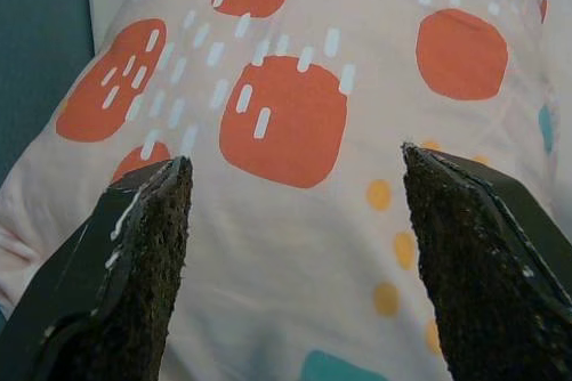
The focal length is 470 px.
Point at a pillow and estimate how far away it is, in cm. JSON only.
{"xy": [332, 9], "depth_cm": 24.8}
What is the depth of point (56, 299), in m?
0.063
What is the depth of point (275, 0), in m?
0.267
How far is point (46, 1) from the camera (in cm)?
52.7
